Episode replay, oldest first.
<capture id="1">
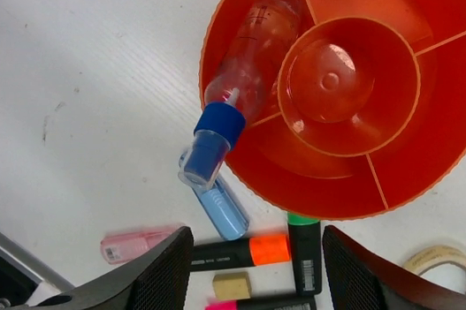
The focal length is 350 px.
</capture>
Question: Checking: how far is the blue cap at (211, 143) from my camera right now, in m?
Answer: About 0.165m.

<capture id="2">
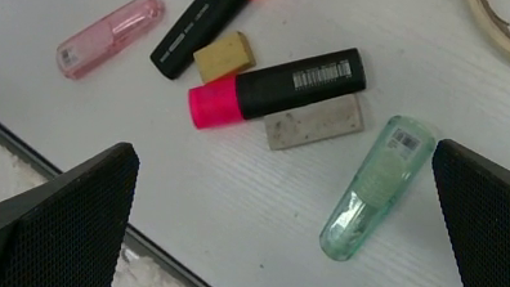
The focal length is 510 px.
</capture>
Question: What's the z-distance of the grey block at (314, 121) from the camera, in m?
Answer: About 0.282m.

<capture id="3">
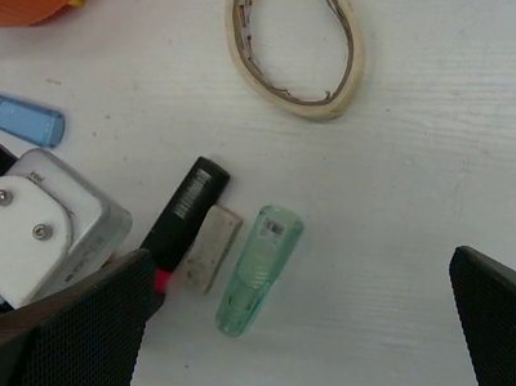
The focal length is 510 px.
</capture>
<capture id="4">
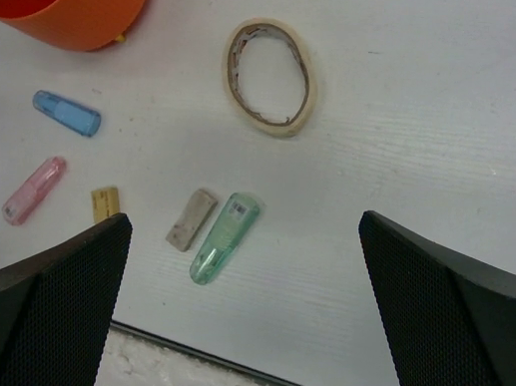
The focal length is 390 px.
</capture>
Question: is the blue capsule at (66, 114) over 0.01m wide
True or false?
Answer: True.

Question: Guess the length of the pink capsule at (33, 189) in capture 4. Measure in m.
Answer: About 0.086m.

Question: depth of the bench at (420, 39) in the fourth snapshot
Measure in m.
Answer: About 0.311m.

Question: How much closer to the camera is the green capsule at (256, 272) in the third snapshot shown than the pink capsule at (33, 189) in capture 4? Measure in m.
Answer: 0.087m.

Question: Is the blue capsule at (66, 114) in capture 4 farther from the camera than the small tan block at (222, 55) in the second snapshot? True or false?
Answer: True.

